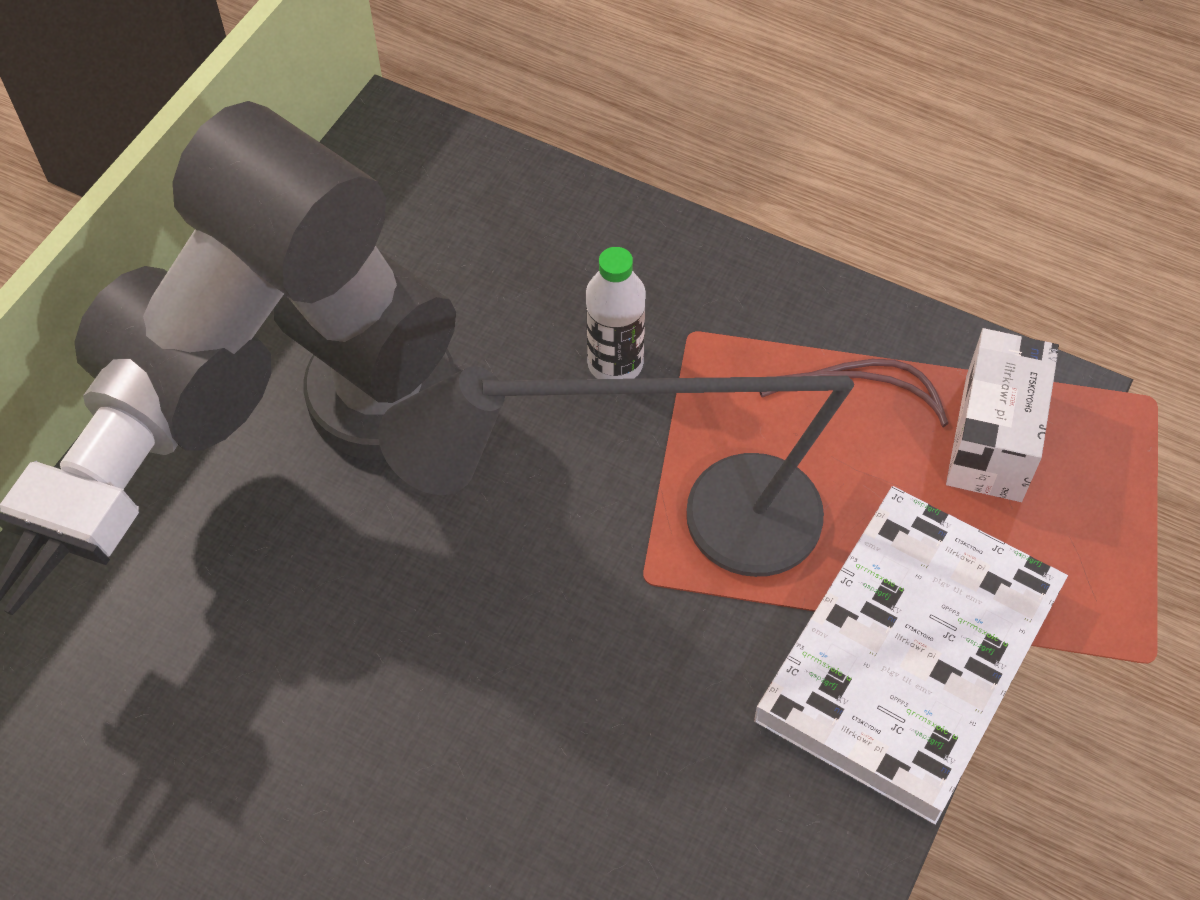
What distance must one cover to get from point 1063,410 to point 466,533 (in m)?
0.576

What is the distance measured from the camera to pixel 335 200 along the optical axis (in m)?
1.186

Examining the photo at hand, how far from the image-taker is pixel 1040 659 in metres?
2.206

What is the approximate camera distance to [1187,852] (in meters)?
2.067

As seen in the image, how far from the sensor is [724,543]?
1.442 meters

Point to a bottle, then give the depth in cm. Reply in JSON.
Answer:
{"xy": [615, 317], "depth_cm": 146.2}

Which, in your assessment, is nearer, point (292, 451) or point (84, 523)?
point (84, 523)

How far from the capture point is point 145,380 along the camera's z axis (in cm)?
129.6

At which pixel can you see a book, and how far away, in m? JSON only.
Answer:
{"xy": [910, 653], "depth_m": 1.369}

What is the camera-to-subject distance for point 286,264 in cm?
118.2

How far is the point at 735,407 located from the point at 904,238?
1.145 m

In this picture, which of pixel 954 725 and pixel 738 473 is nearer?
pixel 954 725

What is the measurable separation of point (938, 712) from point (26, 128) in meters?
1.831

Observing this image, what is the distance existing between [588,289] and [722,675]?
1.207 feet

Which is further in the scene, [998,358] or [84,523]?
[998,358]

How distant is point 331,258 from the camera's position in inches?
48.26

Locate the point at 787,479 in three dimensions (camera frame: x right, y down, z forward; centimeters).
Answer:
(16.4, 2.6, 141.1)

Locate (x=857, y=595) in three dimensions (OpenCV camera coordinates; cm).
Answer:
(22.3, 12.6, 139.7)

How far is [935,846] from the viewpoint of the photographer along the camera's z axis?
2.073 metres
